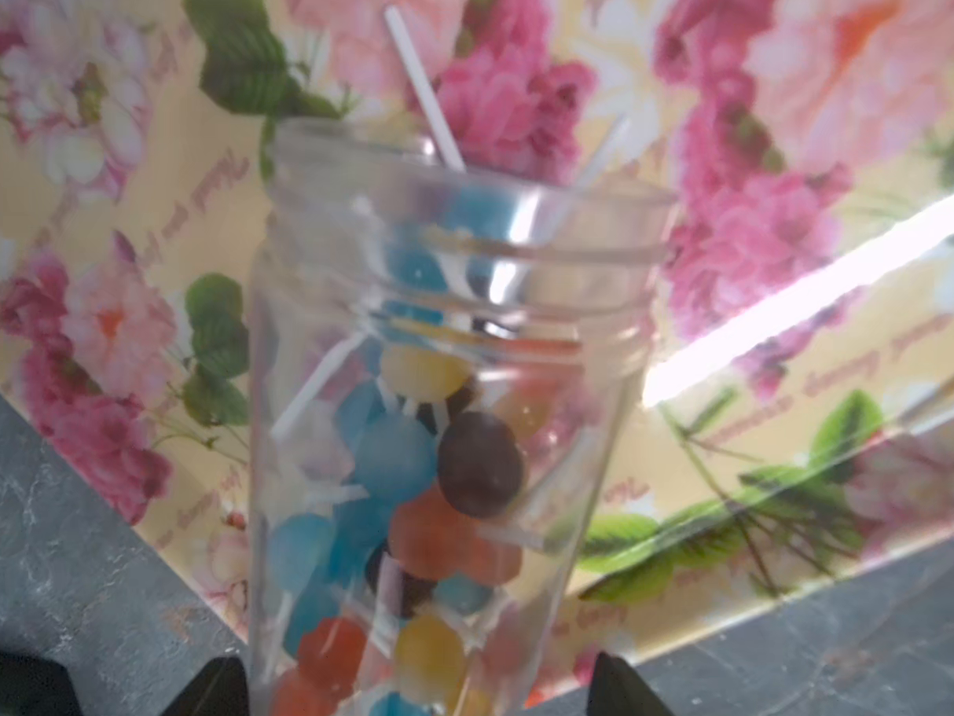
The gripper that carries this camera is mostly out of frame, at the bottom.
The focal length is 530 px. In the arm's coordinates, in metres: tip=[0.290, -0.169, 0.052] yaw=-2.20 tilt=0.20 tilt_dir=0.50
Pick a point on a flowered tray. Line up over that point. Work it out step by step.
Flowered tray: pixel (20, 104)
Going straight down, the gripper lands at: (440, 554)
Offset right in the picture ≈ -0.085 m
Offset up in the picture ≈ 0.094 m
Picture right, in the arm's axes = (cos(yaw), sin(yaw)) = (cos(-2.20), sin(-2.20)) = (-0.589, -0.808)
Picture up, in the arm's axes = (-sin(yaw), cos(yaw)) = (0.808, -0.589)
Move = offset right × picture right + offset up × picture up = -0.085 × (-0.589, -0.808) + 0.094 × (0.808, -0.589) = (0.126, 0.013) m
New position = tip + move = (0.290, -0.169) + (0.126, 0.013) = (0.416, -0.156) m
Length of the move = √(0.126² + 0.013²) = 0.127 m
Lined up to begin with (within 0.02 m)? 0.127 ≥ 0.02, so no
